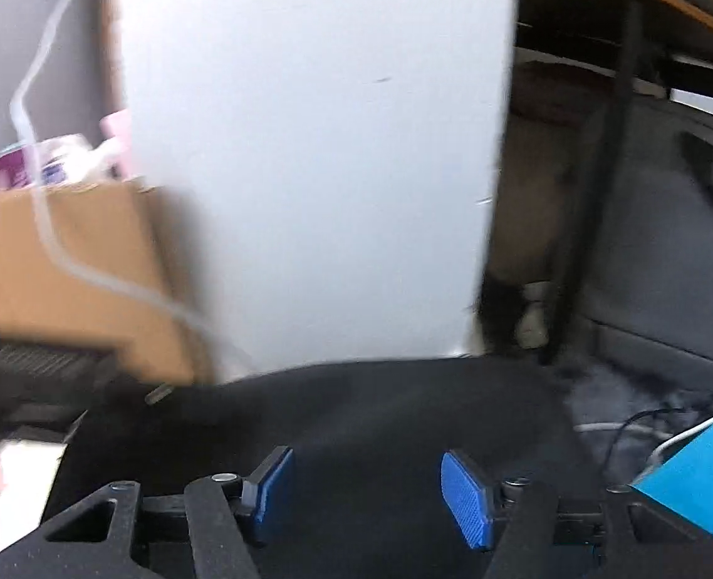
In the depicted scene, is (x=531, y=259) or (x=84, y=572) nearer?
(x=84, y=572)

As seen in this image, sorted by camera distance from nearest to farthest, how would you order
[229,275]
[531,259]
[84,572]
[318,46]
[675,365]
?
[84,572]
[318,46]
[229,275]
[675,365]
[531,259]

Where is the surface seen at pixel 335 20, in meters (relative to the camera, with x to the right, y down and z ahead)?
(-0.012, -0.134, 0.203)

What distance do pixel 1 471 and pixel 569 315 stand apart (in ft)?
1.722

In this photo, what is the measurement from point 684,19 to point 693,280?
23.7 cm

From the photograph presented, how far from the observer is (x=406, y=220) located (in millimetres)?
252

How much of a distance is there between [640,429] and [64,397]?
0.424 m

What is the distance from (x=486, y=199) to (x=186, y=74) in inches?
7.01

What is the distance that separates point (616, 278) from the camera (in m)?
0.385

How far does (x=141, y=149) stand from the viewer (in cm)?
24.9

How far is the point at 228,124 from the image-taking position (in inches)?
9.31

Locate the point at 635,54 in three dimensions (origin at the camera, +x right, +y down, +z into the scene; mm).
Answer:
(212, -192, 280)

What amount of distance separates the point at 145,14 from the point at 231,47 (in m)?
0.060

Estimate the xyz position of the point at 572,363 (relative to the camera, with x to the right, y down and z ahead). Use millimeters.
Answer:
(215, 69, 421)

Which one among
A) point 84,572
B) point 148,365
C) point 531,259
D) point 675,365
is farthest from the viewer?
point 531,259

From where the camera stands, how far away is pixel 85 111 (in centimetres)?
55.4

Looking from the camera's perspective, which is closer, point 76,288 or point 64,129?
point 76,288

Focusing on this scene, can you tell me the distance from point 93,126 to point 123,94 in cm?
44.0

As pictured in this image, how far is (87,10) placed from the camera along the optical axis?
493mm

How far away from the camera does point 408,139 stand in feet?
0.753

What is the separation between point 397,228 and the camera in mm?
255

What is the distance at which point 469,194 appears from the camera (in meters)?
0.240
